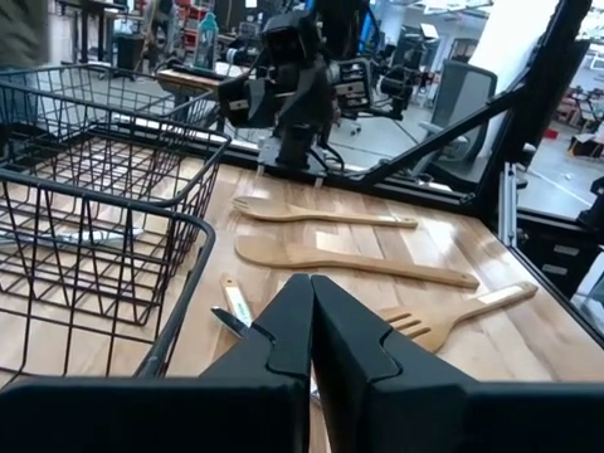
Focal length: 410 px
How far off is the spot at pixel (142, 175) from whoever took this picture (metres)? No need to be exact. 0.62 m
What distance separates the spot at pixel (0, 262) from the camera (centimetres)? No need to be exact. 32 cm
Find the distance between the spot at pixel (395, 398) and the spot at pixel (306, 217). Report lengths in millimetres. 567 mm
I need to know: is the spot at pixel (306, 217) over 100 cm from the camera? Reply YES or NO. NO
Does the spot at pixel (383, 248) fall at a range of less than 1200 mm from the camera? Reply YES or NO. YES
